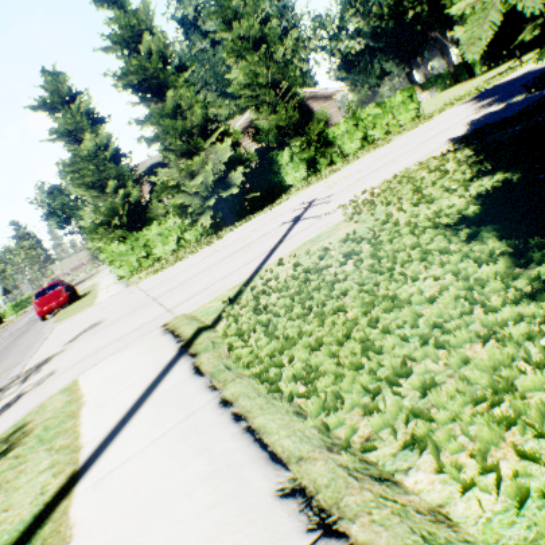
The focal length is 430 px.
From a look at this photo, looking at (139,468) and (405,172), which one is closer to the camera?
(139,468)

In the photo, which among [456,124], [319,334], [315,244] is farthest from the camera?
[456,124]

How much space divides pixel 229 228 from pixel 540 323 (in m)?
17.8

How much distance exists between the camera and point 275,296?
5.59 meters

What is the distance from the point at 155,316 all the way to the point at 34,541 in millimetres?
5609

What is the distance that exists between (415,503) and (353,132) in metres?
26.8

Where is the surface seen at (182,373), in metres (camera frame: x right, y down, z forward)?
(-0.88, 0.96, 4.34)

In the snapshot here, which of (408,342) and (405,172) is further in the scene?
(405,172)

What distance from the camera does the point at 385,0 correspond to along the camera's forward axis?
56.0 m

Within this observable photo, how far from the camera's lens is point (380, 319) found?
11.1ft

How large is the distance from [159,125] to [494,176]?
16403mm

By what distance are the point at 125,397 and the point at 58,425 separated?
2.93ft

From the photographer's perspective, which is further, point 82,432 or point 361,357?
point 82,432

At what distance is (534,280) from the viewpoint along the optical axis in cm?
279

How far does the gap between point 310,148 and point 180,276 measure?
1559 cm

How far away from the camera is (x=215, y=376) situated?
382 centimetres

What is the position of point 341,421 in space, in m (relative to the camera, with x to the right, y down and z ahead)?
(0.38, 0.81, 2.52)

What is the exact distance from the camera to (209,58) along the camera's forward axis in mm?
66008

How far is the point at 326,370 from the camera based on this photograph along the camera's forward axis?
3.14 meters

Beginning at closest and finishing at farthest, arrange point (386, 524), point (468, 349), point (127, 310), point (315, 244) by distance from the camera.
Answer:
point (386, 524)
point (468, 349)
point (315, 244)
point (127, 310)

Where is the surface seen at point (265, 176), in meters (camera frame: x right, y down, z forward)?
(-0.39, -5.57, 24.24)

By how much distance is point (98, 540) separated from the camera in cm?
252

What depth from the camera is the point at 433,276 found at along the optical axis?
3.61 metres
